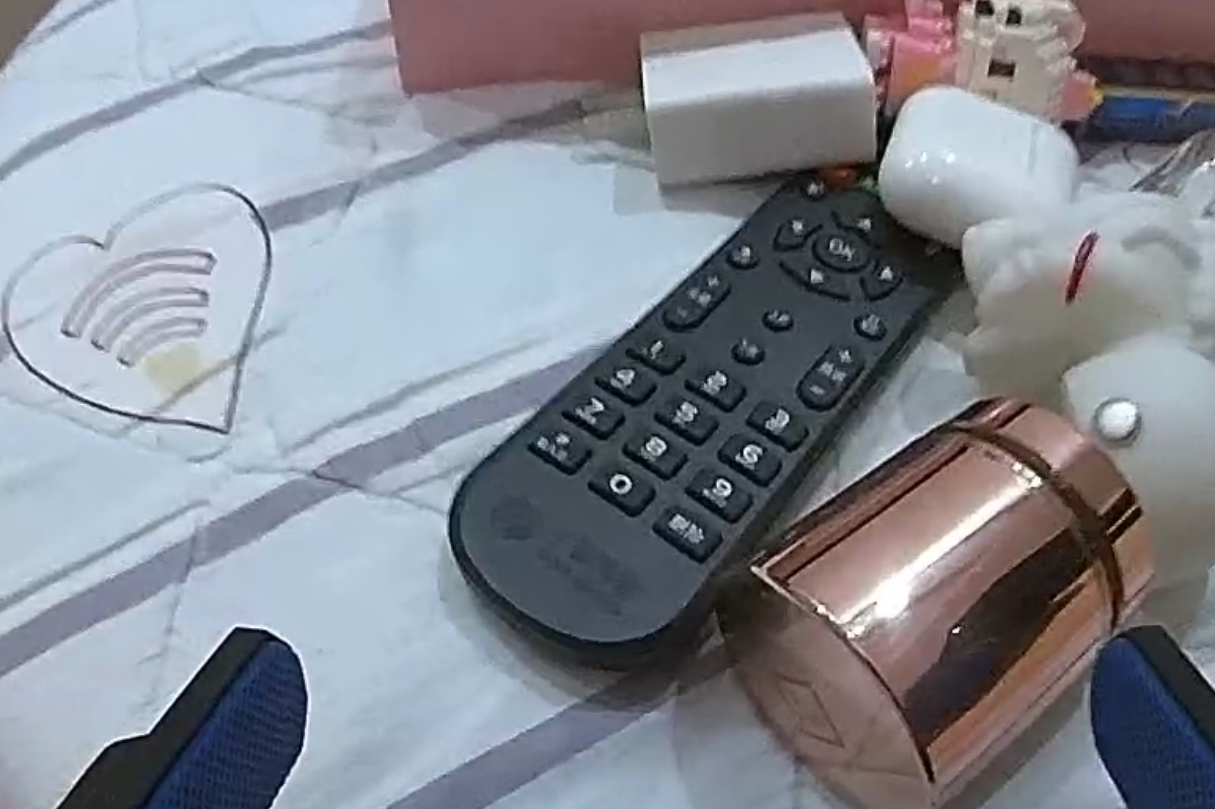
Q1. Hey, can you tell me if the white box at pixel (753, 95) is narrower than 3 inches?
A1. Yes

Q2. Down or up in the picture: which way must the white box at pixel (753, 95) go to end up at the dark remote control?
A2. Down

